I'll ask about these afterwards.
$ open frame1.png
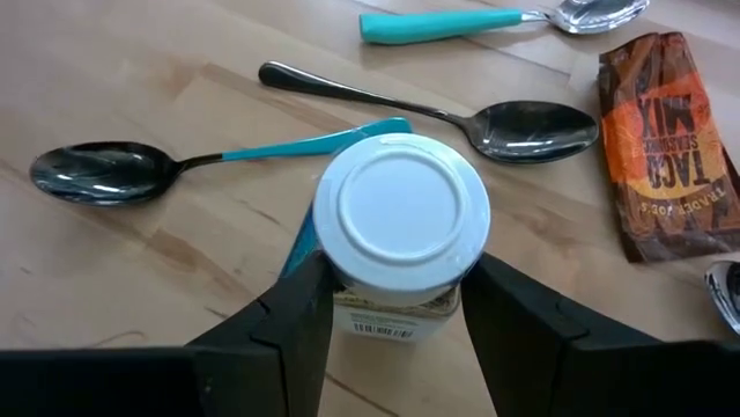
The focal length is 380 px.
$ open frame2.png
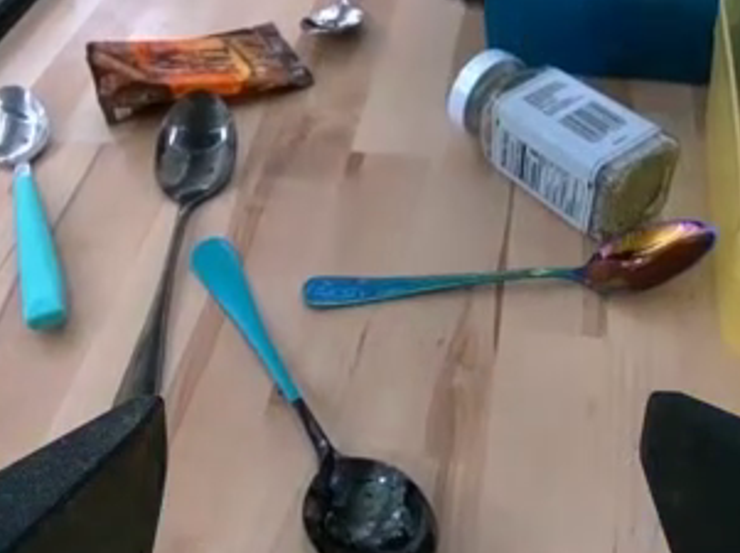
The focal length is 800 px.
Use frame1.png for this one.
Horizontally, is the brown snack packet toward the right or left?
right
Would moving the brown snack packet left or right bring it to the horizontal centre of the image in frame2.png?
right
